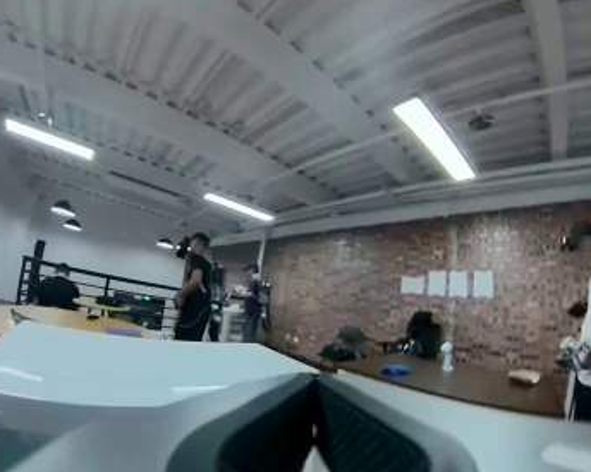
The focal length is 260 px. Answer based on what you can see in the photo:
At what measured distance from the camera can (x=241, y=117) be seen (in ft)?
8.597

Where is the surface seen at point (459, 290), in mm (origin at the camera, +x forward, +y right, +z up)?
(2491, 1784, -588)

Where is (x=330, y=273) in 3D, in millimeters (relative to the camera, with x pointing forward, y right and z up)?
(3912, 538, -578)

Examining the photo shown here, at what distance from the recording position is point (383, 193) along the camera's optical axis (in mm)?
2998

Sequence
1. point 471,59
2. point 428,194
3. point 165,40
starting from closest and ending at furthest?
1. point 471,59
2. point 165,40
3. point 428,194

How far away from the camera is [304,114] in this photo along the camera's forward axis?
244.4 cm

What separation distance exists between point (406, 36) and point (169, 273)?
4.903m

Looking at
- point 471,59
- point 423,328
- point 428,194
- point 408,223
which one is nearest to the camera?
point 471,59

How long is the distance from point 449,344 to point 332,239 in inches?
110.52

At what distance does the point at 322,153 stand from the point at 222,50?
163.9cm

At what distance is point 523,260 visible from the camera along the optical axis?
6.846 ft

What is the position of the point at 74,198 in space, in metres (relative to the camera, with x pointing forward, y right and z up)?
(3.786, -3.857, 0.699)

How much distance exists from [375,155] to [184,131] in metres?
2.004

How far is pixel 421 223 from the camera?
10.038 feet

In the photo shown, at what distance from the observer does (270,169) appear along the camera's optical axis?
3.332 meters

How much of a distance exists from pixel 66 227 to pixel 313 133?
435.8 centimetres

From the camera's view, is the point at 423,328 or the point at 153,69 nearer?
the point at 153,69

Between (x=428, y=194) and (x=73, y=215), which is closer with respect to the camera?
(x=428, y=194)

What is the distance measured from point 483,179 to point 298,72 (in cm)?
199.8

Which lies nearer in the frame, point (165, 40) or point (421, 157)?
point (165, 40)

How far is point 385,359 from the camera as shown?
153.8cm

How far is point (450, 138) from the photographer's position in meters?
1.568

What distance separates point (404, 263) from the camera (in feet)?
10.114
